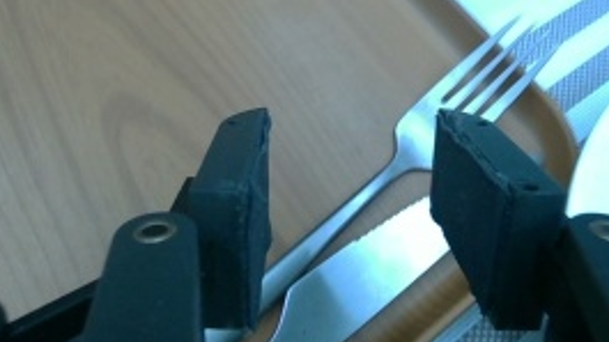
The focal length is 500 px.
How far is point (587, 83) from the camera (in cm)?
19.6
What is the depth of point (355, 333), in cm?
14.2
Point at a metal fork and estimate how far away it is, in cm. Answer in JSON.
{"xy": [453, 95], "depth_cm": 18.0}
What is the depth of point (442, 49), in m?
0.19
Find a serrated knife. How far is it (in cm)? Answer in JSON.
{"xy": [348, 288], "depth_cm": 14.6}
